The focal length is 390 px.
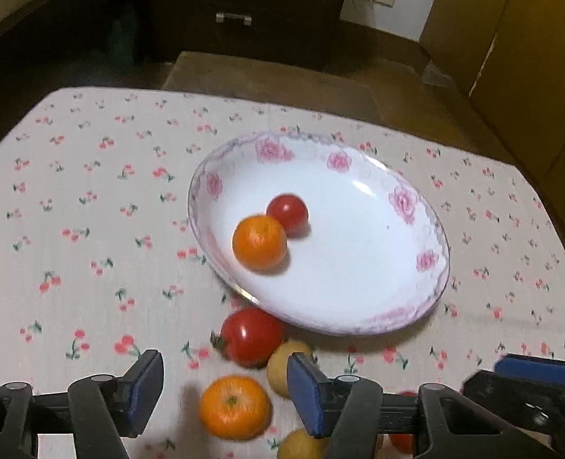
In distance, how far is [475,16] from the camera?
102.2cm

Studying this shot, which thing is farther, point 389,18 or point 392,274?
point 389,18

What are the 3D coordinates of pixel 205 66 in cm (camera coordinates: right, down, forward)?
(-9.7, -22.2, 49.2)

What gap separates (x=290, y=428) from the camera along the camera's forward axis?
192mm

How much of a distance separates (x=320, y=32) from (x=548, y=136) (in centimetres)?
65.3

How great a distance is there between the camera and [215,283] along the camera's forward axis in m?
0.243

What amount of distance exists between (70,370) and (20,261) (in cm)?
8.7

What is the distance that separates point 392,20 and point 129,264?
148.8 centimetres

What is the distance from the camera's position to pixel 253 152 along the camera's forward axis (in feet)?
1.009

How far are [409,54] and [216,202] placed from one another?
1463 millimetres

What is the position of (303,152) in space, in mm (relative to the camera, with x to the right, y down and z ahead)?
(18, -65, 327)

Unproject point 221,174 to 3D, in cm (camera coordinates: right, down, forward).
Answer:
(-4.4, -4.0, 28.3)

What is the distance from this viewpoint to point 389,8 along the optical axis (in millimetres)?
1304

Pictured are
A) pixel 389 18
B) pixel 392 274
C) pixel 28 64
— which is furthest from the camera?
pixel 389 18

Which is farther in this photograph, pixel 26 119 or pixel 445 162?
pixel 445 162

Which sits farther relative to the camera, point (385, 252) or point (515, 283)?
point (515, 283)

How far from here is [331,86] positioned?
52.1 cm

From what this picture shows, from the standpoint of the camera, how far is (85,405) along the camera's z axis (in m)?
0.079

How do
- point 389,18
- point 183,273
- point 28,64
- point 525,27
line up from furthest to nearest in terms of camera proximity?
point 389,18
point 525,27
point 28,64
point 183,273

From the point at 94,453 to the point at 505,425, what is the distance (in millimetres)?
87

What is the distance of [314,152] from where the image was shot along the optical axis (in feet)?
1.080

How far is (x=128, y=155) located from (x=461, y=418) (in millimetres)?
310

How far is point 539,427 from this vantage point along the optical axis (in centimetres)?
10.7
